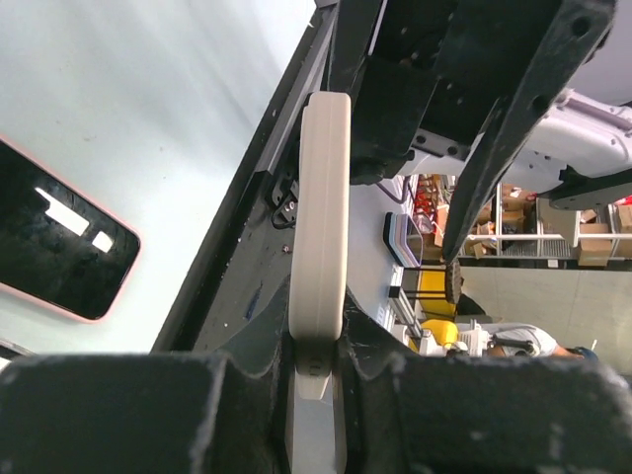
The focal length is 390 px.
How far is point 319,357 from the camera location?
0.093 meters

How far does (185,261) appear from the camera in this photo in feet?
1.153

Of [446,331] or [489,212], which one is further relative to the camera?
[489,212]

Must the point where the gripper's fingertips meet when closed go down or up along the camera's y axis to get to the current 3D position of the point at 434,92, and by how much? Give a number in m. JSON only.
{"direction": "up", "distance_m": 0.102}

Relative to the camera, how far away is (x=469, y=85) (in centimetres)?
20.5

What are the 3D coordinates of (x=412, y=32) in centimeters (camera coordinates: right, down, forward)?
(5.0, -11.1, 20.5)

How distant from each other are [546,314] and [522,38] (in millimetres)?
4968

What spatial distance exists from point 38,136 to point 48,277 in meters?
0.090

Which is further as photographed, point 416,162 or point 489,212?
point 489,212

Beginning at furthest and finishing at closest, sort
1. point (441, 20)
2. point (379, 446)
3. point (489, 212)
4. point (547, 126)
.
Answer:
point (489, 212) > point (547, 126) > point (441, 20) > point (379, 446)

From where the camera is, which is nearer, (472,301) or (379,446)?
(379,446)

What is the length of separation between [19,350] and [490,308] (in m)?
4.956

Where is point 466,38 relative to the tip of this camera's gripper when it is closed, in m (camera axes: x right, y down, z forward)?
(0.075, -0.118, 0.040)

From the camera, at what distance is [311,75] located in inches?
22.09

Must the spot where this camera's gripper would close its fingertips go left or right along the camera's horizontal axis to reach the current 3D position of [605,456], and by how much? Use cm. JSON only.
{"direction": "right", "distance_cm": 2.3}

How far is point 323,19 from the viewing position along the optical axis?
618 mm

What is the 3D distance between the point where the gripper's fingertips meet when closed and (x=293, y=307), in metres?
0.063

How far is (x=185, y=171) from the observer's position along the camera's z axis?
0.352 metres

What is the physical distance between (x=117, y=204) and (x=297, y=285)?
0.841ft

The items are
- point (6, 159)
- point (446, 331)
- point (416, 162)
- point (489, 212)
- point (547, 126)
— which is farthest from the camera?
point (489, 212)

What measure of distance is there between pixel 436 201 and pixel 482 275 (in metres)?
1.293

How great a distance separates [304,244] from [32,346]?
0.241m

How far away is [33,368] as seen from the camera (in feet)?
0.109

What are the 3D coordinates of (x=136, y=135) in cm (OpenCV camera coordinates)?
(-14.7, -8.4, 30.7)

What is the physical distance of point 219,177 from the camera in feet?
1.294

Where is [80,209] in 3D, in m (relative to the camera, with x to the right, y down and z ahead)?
(-0.160, -0.020, 0.256)

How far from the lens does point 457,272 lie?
3.026 meters
